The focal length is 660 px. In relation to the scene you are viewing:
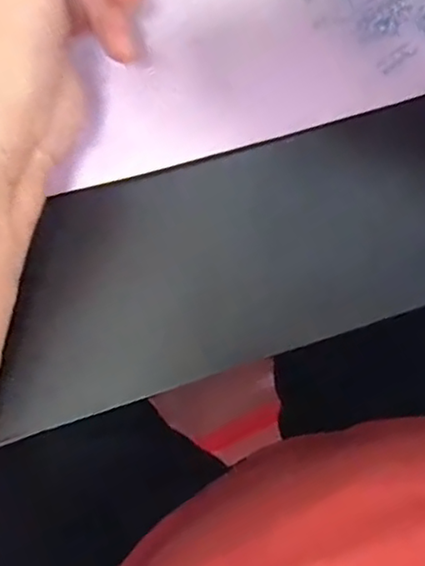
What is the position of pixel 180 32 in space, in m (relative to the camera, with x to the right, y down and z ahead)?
(-0.015, -0.115, 0.299)

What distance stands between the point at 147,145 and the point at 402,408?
0.881 ft

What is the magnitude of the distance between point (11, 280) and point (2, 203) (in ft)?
0.100

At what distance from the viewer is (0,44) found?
196 millimetres

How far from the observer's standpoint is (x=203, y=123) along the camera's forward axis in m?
0.292

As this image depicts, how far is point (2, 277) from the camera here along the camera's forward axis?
227 millimetres

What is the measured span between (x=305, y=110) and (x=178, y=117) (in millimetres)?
57

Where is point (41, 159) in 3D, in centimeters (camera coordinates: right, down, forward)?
(-5.8, -4.2, 22.3)

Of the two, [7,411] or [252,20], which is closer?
[7,411]

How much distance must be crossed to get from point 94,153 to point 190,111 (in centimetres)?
4.7

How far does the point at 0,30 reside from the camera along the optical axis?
0.642 feet

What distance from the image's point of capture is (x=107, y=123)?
0.964 ft

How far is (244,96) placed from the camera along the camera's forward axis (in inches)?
11.61

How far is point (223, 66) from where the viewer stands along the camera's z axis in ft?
0.976

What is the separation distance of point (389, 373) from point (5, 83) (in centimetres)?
33.9

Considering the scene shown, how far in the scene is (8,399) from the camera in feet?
0.902

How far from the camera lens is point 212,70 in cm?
29.8

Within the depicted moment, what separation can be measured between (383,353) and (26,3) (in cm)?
34.2

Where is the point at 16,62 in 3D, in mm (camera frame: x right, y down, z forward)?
(-60, -67, 200)
